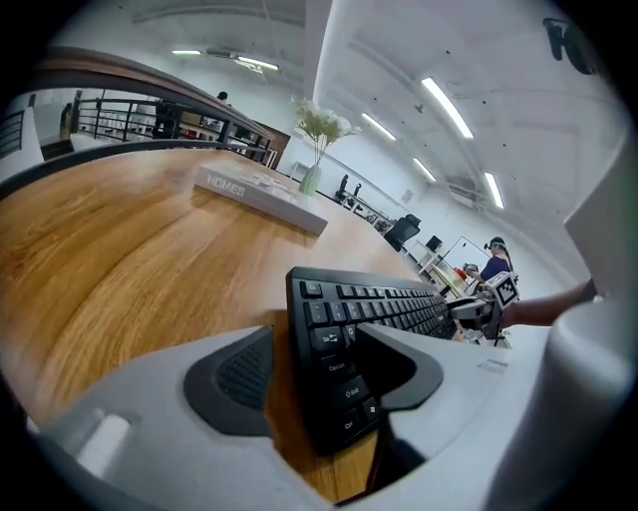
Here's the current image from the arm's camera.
Input: Can you estimate how far the spot at pixel 291,215 is from the keyboard seen at 379,305? Roughly is fine. Write numbers in words.
Output: Two hundred thirty-five millimetres.
Input: Estimate how far from the lens the keyboard seen at 379,305 is. Roughly is fine. Write numbers in words.
Output: One hundred twenty-eight millimetres.
Input: Ranking the spot at pixel 222,204 and the spot at pixel 394,178 by distance from the camera, which comes out farther?
Output: The spot at pixel 394,178.
Input: I'm trying to figure out if the spot at pixel 402,189 or the spot at pixel 291,215 is closer to the camera. Which?
Output: The spot at pixel 291,215.
Input: nearer the camera? the spot at pixel 316,173 or the spot at pixel 314,128
Output: The spot at pixel 314,128.
Input: If you stretched a string from the spot at pixel 222,204 straight to the spot at pixel 316,173, how long would it be? Roughly is fine. Write numbers in words.
Output: Three hundred nineteen millimetres.
Input: Is the spot at pixel 327,160 less than 2100 millimetres out from the lens? Write 1 for yes and 0 for no.
Output: 0
